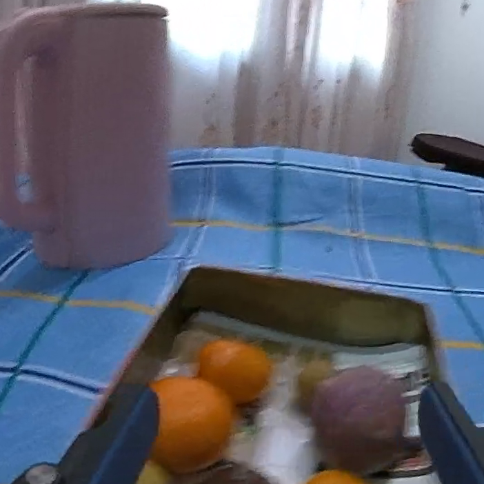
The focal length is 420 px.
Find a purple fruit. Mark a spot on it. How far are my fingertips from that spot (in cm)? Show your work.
Where the fingertips would meet: at (285, 389), depth ≈ 13.1 cm
Purple fruit: at (358, 409), depth ≈ 16.7 cm
Ahead = object depth - fingertip depth = 16.7 - 13.1 = 3.6 cm
Right of the fingertips ≈ 3.0 cm
Down from the fingertips ≈ 1.9 cm
Straight-line distance = √(ahead² + right² + down²) = √(3.6² + 3.0² + 1.9²) = 5.1 cm
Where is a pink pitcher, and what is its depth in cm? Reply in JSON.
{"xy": [94, 92], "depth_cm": 26.7}
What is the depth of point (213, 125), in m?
1.239
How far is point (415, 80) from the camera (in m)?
2.380
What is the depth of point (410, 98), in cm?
243.7
